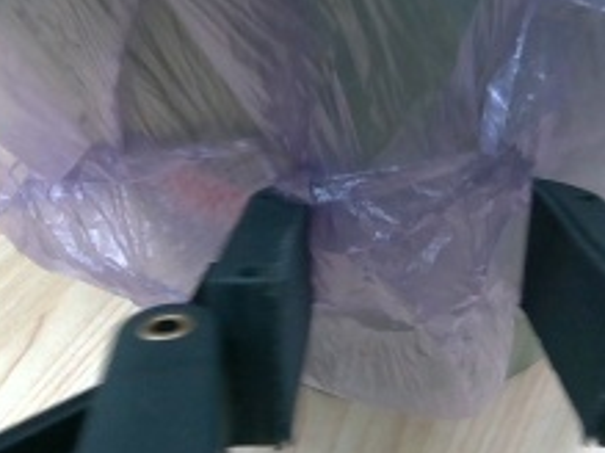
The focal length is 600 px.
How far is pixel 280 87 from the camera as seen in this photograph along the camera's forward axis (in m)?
0.106

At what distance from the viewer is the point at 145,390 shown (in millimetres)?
65

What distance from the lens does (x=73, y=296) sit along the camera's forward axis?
0.829 ft

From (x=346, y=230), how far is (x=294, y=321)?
0.021 m

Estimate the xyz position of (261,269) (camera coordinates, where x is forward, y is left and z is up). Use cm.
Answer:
(8.2, 0.5, -0.6)

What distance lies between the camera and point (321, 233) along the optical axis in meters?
0.105

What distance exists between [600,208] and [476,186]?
0.020 meters

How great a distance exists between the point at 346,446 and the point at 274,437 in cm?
11.4

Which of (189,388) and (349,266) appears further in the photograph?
(349,266)

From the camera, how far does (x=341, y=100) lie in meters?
0.106

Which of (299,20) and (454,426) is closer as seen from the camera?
(299,20)

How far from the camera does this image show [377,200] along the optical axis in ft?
0.331

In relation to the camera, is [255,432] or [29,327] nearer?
[255,432]

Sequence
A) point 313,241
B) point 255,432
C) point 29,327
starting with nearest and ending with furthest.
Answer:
point 255,432, point 313,241, point 29,327

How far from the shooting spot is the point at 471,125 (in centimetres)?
9.8

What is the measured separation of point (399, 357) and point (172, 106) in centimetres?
7.8

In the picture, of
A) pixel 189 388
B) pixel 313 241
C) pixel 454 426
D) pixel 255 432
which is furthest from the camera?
pixel 454 426

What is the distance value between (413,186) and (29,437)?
65mm

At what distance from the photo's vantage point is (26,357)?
23.8cm

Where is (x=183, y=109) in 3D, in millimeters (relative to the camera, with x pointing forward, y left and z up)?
(118, 22, 23)

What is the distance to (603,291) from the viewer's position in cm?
7.6

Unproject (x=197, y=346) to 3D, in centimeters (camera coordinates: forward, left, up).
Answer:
(7.1, 1.2, -1.4)
